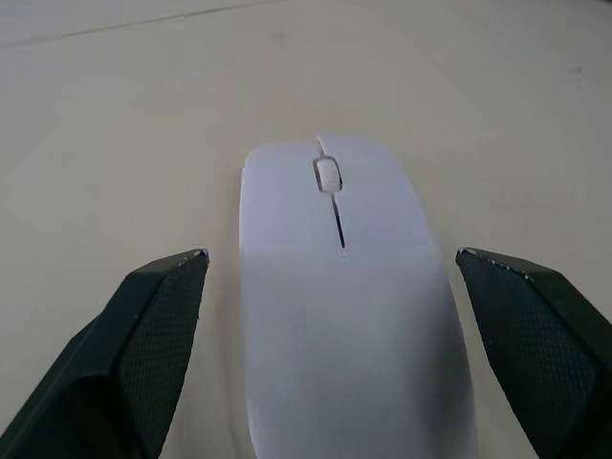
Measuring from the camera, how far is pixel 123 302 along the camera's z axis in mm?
67

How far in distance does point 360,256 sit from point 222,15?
0.207 m

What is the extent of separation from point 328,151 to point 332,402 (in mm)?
82

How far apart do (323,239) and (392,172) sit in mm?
37

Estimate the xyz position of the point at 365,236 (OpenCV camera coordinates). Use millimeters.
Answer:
(17, 2, 104)

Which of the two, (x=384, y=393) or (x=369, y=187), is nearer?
(x=384, y=393)

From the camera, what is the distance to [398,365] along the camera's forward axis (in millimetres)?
82

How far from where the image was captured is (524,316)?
7.2 cm

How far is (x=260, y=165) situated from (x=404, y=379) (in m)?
0.084

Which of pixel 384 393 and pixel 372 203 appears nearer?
pixel 384 393

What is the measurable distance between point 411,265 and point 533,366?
36mm

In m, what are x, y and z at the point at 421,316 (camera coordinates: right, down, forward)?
(0.027, 0.021, 0.089)

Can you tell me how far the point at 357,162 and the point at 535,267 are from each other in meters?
0.065

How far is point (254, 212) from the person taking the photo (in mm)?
116

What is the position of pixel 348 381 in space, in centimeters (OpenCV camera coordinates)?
(0.9, 3.3, 8.1)

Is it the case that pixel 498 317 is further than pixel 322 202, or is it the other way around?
pixel 322 202

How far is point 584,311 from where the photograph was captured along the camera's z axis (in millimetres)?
65

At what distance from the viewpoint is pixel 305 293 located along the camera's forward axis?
0.093 metres

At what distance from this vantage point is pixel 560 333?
2.49 inches

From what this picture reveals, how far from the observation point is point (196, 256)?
95mm

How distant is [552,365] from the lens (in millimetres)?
65
